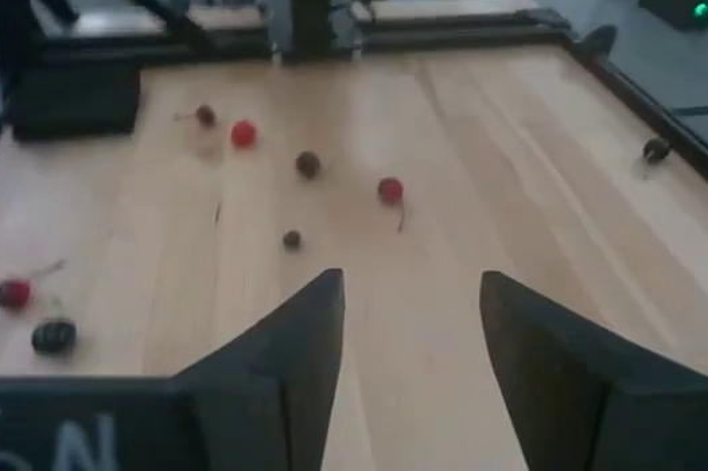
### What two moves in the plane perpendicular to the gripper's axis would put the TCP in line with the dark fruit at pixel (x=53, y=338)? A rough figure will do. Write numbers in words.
twenty-two centimetres to the left and eleven centimetres down

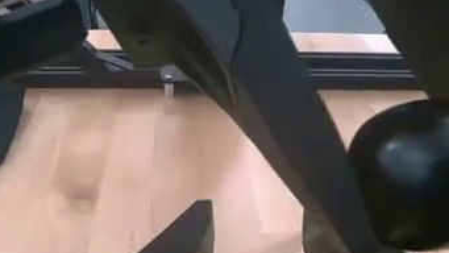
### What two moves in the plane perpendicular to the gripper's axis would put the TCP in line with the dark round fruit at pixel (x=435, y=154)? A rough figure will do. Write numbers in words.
three centimetres to the right and three centimetres up

